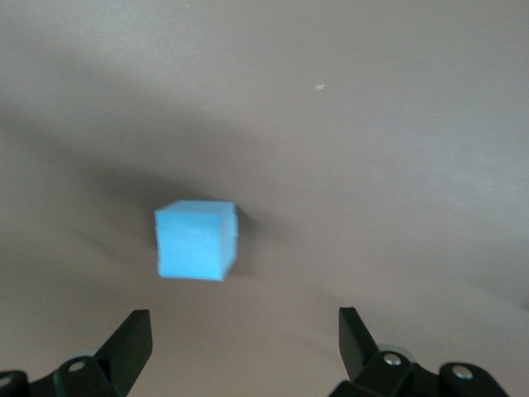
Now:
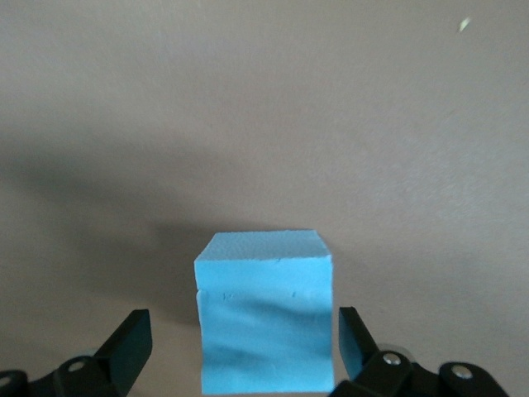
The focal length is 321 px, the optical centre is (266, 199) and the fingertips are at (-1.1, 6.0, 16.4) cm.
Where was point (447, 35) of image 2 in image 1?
[308, 91]
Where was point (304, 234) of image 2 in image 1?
[224, 203]
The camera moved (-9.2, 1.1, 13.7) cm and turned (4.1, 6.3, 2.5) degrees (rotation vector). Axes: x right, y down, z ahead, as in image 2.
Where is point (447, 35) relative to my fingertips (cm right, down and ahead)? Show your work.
In image 1: (308, 91)
Lens distortion: small
Without the rotation = (308, 91) rotated by (-4.1, -6.3, -2.5) degrees = (268, 116)
Parallax in x = 268 - 447 = -179 px
Pixels from centre = 268 - 266 = 2 px
Depth = (focal length * move right - pixels from centre * move ahead) / parallax = (321 * (-9.2) - 2 * 13.7) / (-179) = (-2953.2 - 27.4) / (-179) = -2980.6 / (-179) = 16.7 cm
Right of the camera ~ 9.6 cm
Down from the camera ~ -8.7 cm
From the fingertips = (right, down, depth) - fingertips = (9.6, -8.7, 16.7) - (-1.1, 6.0, 16.4) = (10.7, -14.7, 0.3) cm
Between the fingers? no
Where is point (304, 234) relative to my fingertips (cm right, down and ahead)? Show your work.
In image 1: (224, 203)
Lens distortion: small
Without the rotation = (224, 203) rotated by (-4.1, -6.3, -2.5) degrees = (188, 229)
Parallax in x = 188 - 304 = -116 px
Pixels from centre = 188 - 266 = -78 px
Depth = (focal length * move right - pixels from centre * move ahead) / parallax = (321 * (-9.2) - (-78) * 13.7) / (-116) = (-2953.2 - (-1068.6)) / (-116) = -1884.6 / (-116) = 16.2 cm
Right of the camera = (x - centre x) * depth / focal length = (304 - 266) * 16.2 / 321 = 1.9 cm
Down from the camera = (y - centre y) * depth / focal length = (234 - 199) * 16.2 / 321 = 1.8 cm
From the fingertips = (right, down, depth) - fingertips = (1.9, 1.8, 16.2) - (-1.1, 6.0, 16.4) = (3.0, -4.2, -0.2) cm
Between the fingers? no
